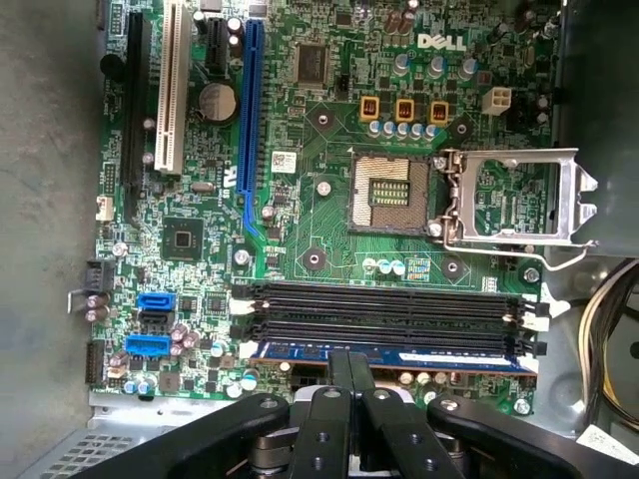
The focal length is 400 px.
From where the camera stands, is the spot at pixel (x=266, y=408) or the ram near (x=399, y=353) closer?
the spot at pixel (x=266, y=408)
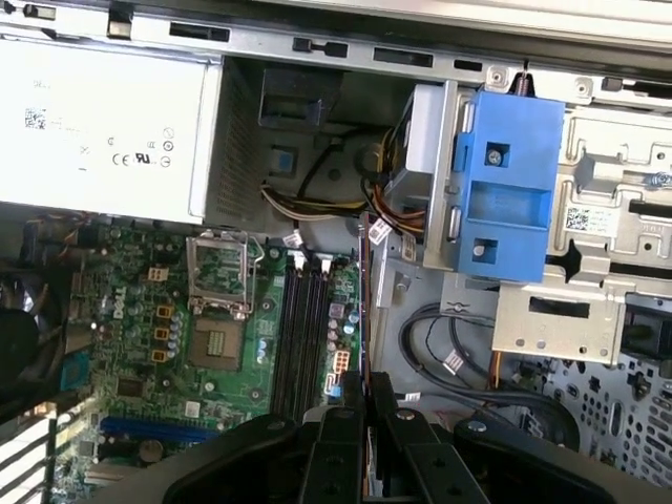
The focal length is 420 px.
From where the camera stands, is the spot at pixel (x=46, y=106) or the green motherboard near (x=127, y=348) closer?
the spot at pixel (x=46, y=106)
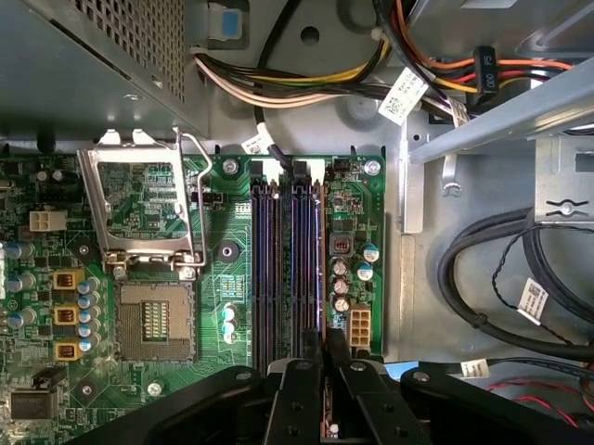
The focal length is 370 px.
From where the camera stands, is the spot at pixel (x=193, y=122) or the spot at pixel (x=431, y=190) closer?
the spot at pixel (x=193, y=122)
